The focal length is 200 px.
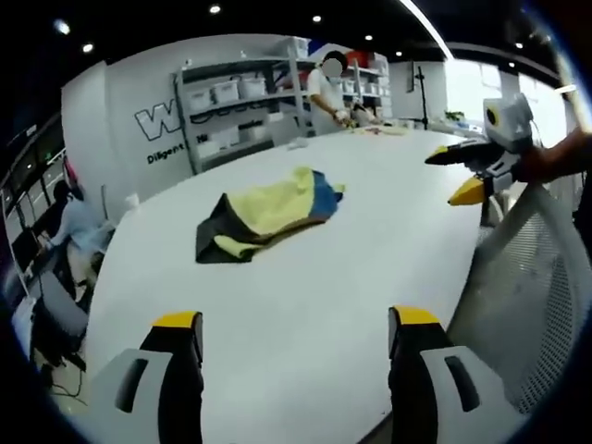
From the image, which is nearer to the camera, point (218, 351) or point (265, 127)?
point (218, 351)

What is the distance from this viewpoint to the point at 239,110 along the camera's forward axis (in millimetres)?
2479

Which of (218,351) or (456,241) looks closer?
(218,351)

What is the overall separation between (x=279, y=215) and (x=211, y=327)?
0.27 m

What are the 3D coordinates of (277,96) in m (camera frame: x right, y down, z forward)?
(-0.280, -1.600, 2.143)

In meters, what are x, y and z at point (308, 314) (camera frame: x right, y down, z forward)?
(0.010, 0.112, 0.217)

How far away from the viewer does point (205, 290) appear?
10.60 inches

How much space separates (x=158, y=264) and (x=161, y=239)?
4.66 inches

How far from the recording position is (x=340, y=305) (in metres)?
0.22

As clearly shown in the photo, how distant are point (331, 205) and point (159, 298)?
390 millimetres

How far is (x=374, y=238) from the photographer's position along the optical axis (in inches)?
12.61

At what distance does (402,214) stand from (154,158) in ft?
9.02

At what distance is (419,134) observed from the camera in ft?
4.12

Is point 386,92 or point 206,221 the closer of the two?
point 206,221

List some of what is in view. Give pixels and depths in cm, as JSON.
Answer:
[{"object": "big white table", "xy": [305, 304], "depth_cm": 23.2}, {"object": "garment", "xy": [265, 215], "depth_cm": 42.1}]

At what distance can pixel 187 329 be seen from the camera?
0.07 m

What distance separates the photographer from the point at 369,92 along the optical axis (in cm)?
318.0

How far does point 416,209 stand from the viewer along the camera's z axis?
0.37 metres
